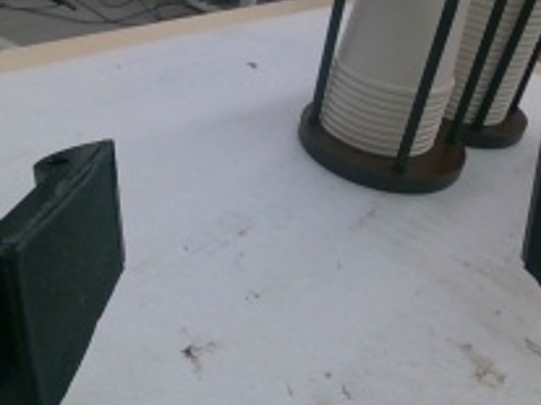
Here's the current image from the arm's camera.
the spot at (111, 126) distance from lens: 13 in
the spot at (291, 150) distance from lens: 14 in
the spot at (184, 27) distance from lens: 20 in
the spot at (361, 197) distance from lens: 12 in
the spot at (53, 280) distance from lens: 3 in
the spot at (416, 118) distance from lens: 12 in
